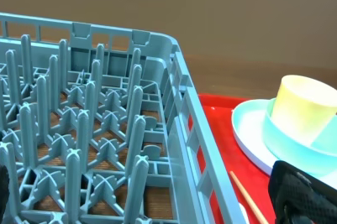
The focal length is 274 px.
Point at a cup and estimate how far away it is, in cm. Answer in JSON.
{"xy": [305, 108], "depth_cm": 33.7}
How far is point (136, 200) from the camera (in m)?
0.231
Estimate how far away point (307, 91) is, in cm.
34.7
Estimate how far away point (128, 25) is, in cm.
60.4
